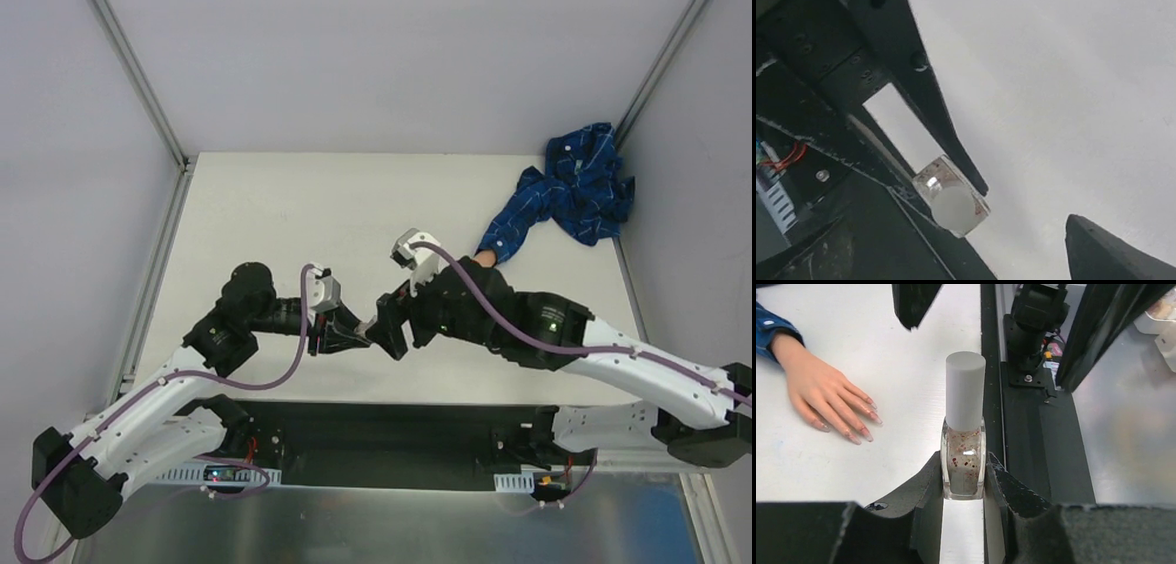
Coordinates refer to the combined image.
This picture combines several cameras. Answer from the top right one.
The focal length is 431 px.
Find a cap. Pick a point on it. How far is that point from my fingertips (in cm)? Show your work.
Where the fingertips would meet: at (959, 225), depth ≈ 14.9 cm
Cap: at (953, 204), depth ≈ 19.1 cm
Forward = object depth − fingertip depth = 19.1 − 14.9 = 4.2 cm
Right of the fingertips ≈ -0.3 cm
Down from the fingertips ≈ -0.4 cm
Straight-line distance = √(forward² + right² + down²) = √(4.2² + (-0.3)² + (-0.4)²) = 4.2 cm
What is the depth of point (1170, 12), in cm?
43.5
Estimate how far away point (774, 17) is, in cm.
13.9
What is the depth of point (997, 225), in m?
0.443
